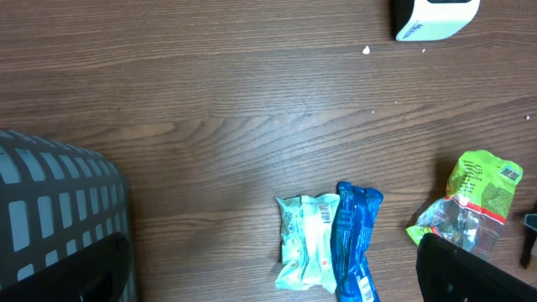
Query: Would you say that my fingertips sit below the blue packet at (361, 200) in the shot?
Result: Yes.
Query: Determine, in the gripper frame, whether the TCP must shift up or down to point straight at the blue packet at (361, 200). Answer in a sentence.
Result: For pointing at the blue packet at (361, 200), the required vertical shift in the tool frame is down.
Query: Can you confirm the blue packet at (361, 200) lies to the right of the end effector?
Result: Yes
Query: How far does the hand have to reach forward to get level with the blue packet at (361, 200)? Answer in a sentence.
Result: Along where the gripper points, the separation between its tips and the blue packet at (361, 200) is 23 centimeters.
